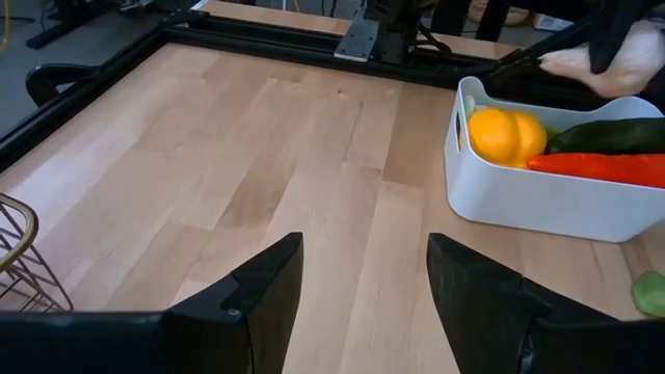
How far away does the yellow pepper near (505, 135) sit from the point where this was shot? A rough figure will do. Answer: about 11 inches
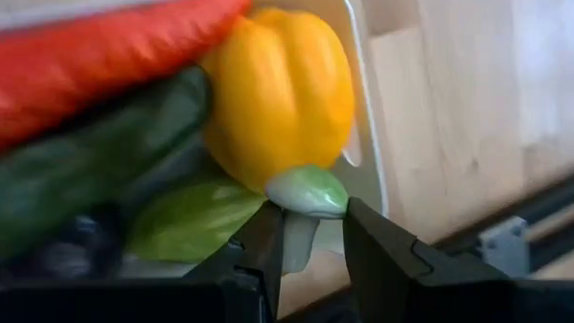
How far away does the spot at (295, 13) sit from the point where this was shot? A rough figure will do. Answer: about 5 inches
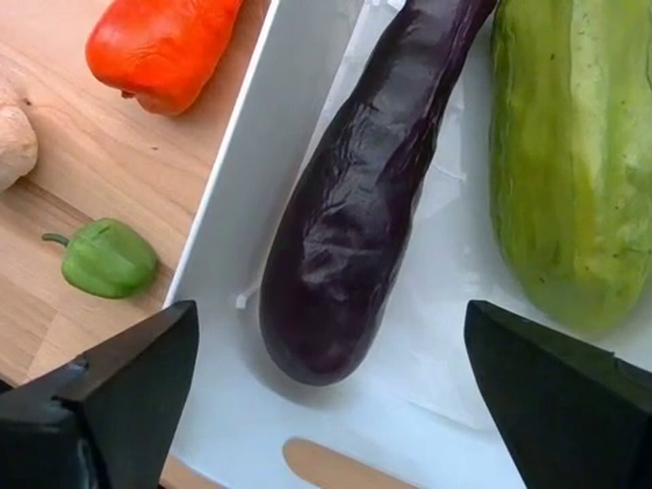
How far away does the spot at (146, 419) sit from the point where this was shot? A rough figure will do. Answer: about 3 inches
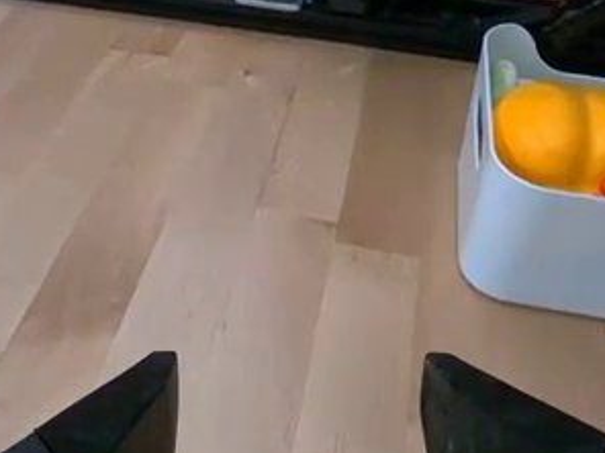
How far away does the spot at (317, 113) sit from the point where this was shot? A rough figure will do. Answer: about 17 inches
